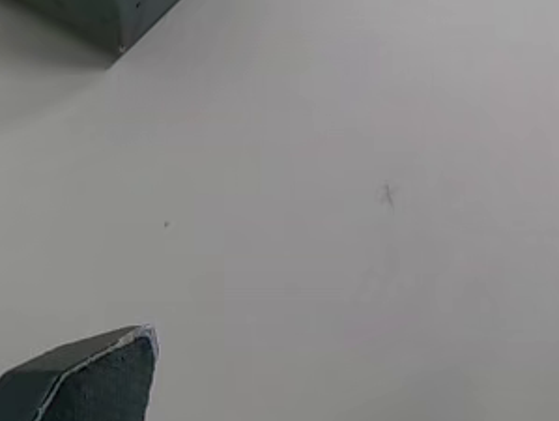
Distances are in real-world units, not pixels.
A straight line from the point at (475, 55) to the point at (382, 352) would be 80 millimeters long.
The estimated depth of the point at (165, 4) from the camera is 180 millimeters.
Along the camera's viewing axis, the point at (382, 352) is 135 millimeters out.
The depth of the point at (333, 186) is 156 millimeters.
The distance from the point at (333, 186) to the point at (165, 4) is 62 millimeters.
The distance separating the point at (159, 107) and the point at (182, 40) is roughly 20 millimeters.
